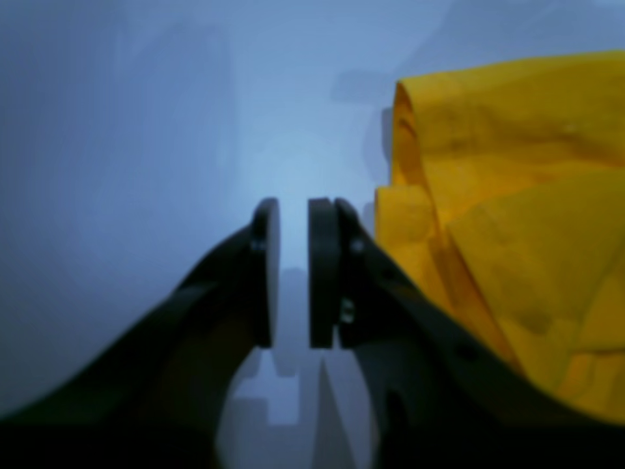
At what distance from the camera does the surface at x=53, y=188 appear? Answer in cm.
21.1 cm, roughly.
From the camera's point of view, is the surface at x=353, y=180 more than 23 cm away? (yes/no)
no
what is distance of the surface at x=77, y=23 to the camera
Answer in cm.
About 23.5 cm.
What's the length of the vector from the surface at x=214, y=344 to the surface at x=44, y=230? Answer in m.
My estimate is 0.193 m.
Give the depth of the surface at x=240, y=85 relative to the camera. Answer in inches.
Its depth is about 7.6 in.
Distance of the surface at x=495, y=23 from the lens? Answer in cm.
16.7 cm or so.
